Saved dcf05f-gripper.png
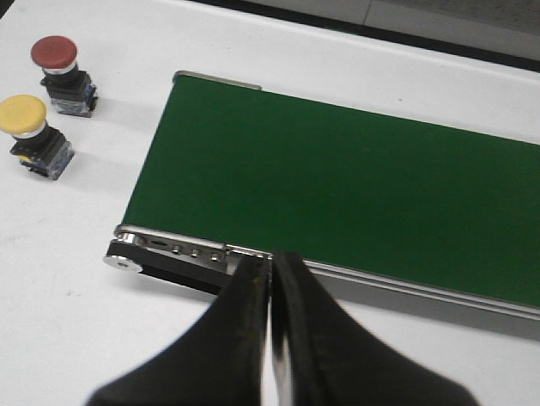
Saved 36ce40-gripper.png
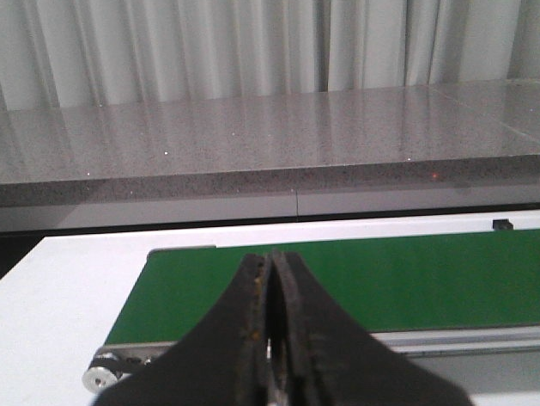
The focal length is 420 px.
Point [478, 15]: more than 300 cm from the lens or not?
No
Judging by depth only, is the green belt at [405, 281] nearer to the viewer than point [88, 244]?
Yes
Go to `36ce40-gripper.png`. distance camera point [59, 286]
Approximately 56.7 cm
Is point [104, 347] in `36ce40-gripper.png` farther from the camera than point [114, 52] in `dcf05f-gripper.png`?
No
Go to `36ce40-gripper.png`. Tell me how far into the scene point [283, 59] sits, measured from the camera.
Approximately 121.2 cm
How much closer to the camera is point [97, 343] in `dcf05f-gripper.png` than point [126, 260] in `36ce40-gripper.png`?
28.3 cm
